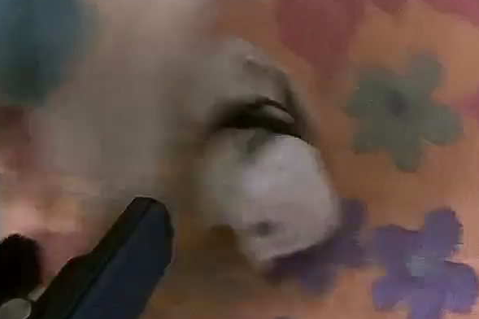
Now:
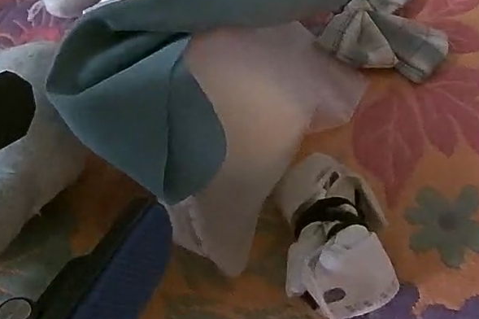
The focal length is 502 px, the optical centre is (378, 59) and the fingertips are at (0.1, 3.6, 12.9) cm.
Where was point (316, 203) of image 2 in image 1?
[229, 104]
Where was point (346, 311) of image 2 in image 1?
[276, 247]
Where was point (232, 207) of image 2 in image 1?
[129, 128]
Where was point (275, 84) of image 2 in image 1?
out of view
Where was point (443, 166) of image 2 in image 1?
[389, 32]
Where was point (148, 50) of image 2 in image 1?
out of view
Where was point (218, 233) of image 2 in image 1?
[116, 163]
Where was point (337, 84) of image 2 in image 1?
out of view
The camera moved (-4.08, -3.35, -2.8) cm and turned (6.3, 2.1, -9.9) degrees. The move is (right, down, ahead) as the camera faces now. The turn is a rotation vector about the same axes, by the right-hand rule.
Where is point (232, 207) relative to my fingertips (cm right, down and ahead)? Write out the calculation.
Same point in image 1: (129, 128)
Lens distortion: too large to triangulate
Estimated depth ≈ 14.7 cm
Right of the camera ≈ -4.5 cm
Down from the camera ≈ 4.6 cm
From the fingertips = (right, down, depth) − fingertips = (-4.5, 4.6, 14.7) − (0.1, 3.6, 12.9) = (-4.6, 1.0, 1.8) cm
Would closing now pinch that exact spot? maybe
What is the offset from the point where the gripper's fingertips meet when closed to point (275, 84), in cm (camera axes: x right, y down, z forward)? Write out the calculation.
Same point in image 1: out of view, so can't triangulate
Estimated depth ≈ 17.7 cm
Right of the camera = (x − centre x) × depth ÷ focal length = (275 − 378) × 17.7 ÷ 502 = -3.6 cm
Down from the camera = (y − centre y) × depth ÷ focal length = (84 − 59) × 17.7 ÷ 502 = 0.9 cm
From the fingertips = (right, down, depth) − fingertips = (-3.6, 0.9, 17.7) − (0.1, 3.6, 12.9) = (-3.7, -2.7, 4.8) cm
Would closing now pinch that exact spot? no
